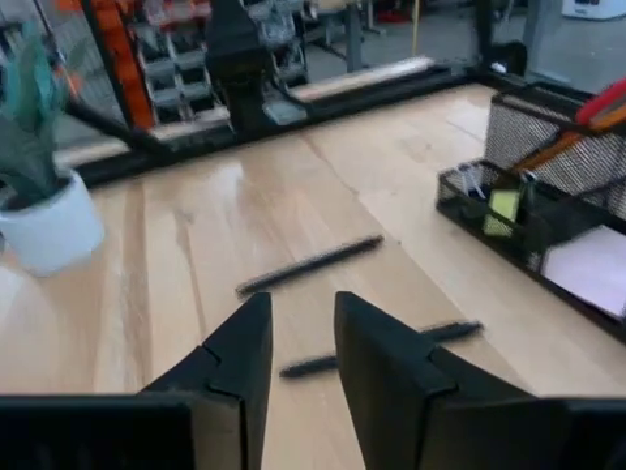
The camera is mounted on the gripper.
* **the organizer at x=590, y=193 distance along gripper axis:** 9 inches.
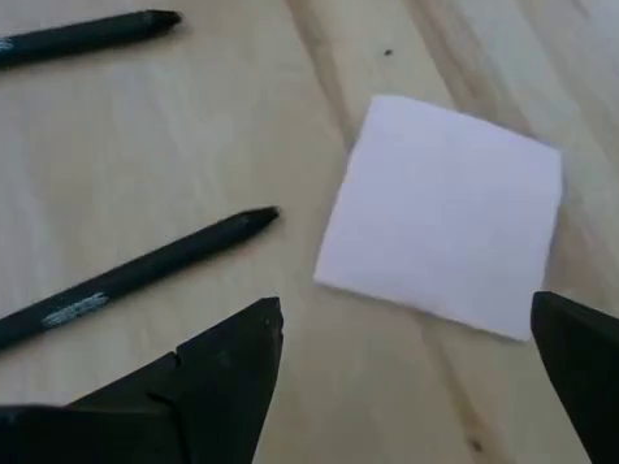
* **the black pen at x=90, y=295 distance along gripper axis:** 1 inch.
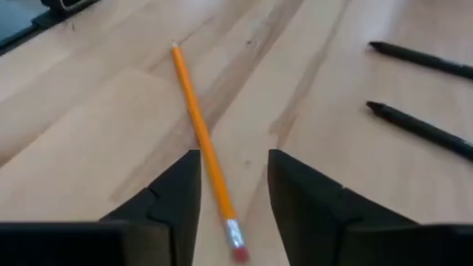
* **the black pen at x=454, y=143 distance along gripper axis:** 4 inches.
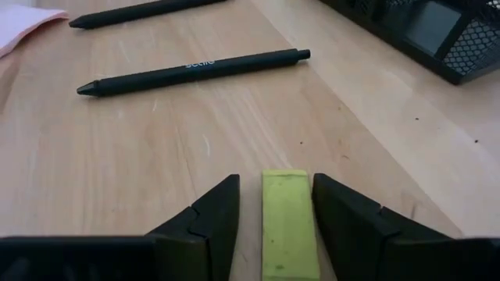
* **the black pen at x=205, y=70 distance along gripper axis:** 2 inches.
